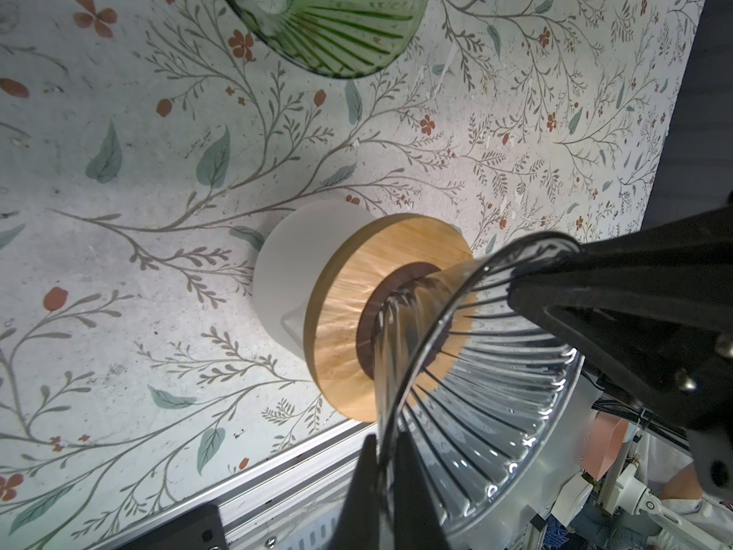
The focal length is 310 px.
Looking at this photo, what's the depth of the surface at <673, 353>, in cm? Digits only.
10.7
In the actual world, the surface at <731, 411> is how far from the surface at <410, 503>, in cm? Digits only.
11.5
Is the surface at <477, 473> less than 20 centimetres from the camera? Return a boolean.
true
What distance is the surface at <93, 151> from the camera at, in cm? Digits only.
15.0
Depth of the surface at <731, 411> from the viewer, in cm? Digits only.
9.4
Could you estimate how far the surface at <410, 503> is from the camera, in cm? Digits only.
6.7
